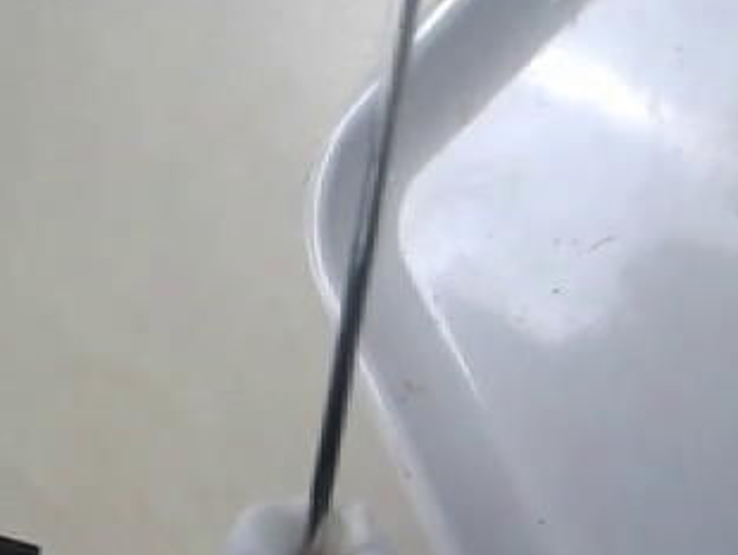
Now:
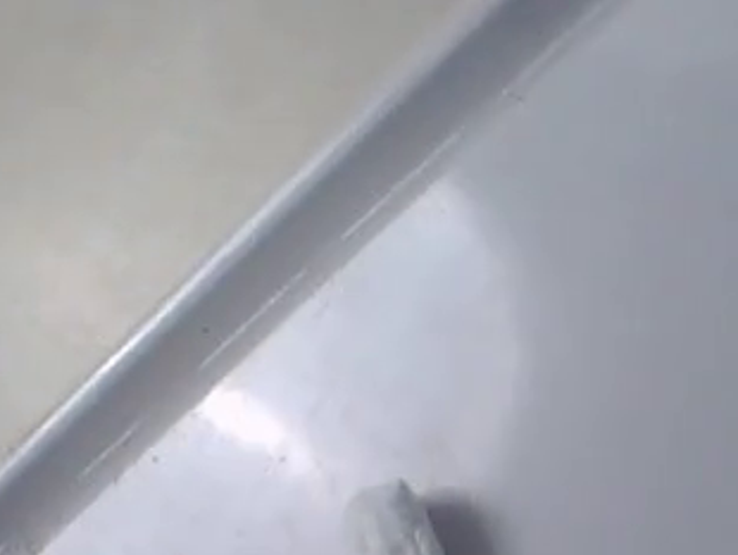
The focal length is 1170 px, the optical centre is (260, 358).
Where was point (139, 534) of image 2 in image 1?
[605, 78]
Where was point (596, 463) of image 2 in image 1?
out of view
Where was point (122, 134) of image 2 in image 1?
out of view
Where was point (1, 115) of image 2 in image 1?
out of view
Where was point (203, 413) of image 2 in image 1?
out of view
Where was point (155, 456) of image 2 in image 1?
out of view
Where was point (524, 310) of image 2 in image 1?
out of view
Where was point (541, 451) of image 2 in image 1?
out of view
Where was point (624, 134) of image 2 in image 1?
out of view
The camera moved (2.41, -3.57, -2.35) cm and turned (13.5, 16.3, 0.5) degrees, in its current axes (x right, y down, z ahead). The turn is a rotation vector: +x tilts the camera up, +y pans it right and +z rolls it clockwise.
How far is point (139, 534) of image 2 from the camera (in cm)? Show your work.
Same point in image 1: (605, 78)
Lens distortion: small
Corrected for the turn = (605, 78) rotated by (-13.5, -16.3, -0.5) degrees = (256, 365)
Parallax in y = 365 - 534 = -169 px
Pixels from centre = 365 - 358 = 7 px
Depth = (focal length · move down - pixels from centre · move ahead) / parallax = (1170 · (-3.57) - 7 · (-2.35)) / (-169) = (-4176.9 - (-16.45)) / (-169) = -4160.45 / (-169) = 24.6 cm
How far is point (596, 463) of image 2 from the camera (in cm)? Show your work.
Same point in image 1: out of view, so can't triangulate
Estimated depth ≈ 19.5 cm
